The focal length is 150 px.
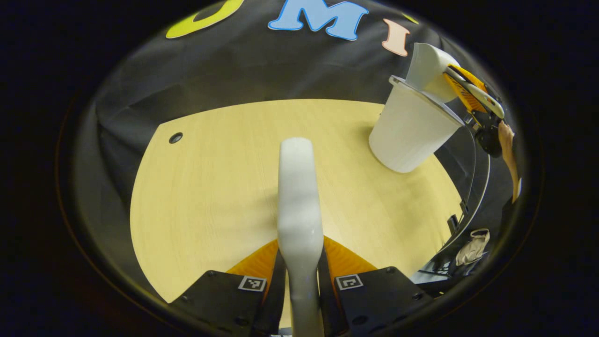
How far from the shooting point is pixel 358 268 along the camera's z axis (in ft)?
0.253

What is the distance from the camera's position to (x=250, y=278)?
66 mm

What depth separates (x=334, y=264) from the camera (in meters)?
0.088

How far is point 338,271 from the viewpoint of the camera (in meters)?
0.078

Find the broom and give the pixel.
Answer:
(298, 196)

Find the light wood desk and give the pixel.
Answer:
[210, 196]

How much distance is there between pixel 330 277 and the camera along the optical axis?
72 millimetres

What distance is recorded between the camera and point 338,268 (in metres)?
0.082

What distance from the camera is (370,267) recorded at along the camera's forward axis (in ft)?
0.246

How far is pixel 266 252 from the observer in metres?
0.108
